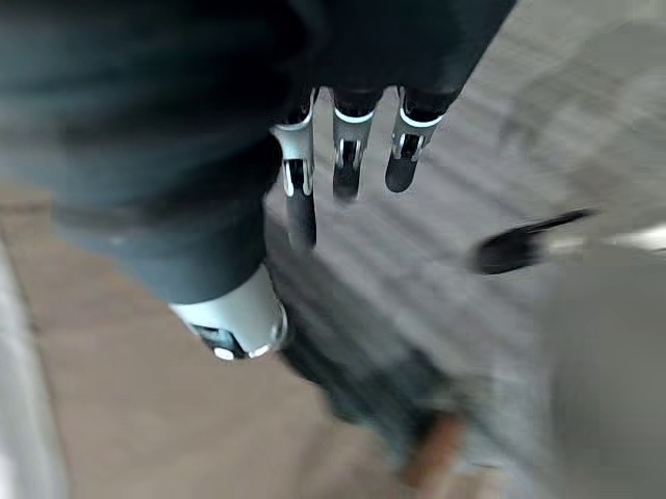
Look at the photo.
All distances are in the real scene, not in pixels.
**Distance, the spot at pixel x=391, y=34 to the spot at pixel x=26, y=365? Round it. Say it as you would aloud.**
twenty-one inches

**Looking at this photo, what's the depth of the spot at pixel x=41, y=180? Round it. Say it as you would aloud.**
two inches

**From the camera's viewpoint, is the spot at pixel x=428, y=108 closer in than the spot at pixel x=469, y=161?**
yes

**Distance of the spot at pixel x=233, y=181 from the lens? Round it. Say it as you would aloud.**
three inches

**Let me know the depth of the spot at pixel x=169, y=415. Round it. Say it as you would aloud.**
sixteen inches

**Depth-wise, which is further back, the spot at pixel x=26, y=365 or the spot at pixel x=391, y=34?**
the spot at pixel x=26, y=365

